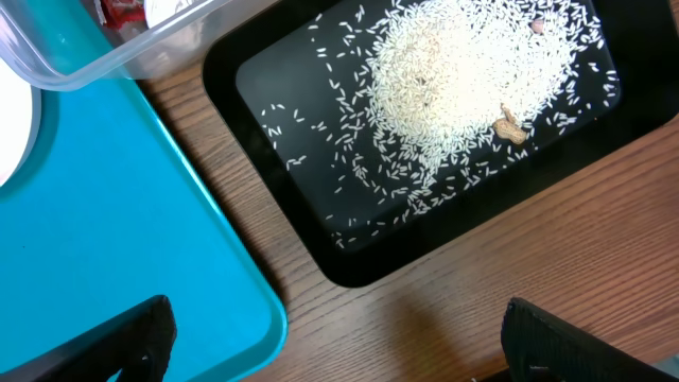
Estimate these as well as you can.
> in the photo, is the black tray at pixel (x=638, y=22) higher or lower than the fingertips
higher
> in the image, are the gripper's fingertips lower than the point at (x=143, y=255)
yes
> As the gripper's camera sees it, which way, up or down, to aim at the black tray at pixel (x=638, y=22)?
up
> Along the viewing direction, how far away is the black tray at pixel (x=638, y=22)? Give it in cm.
22.7 centimeters
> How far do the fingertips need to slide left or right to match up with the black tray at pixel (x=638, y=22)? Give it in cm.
right by 19.9 centimeters
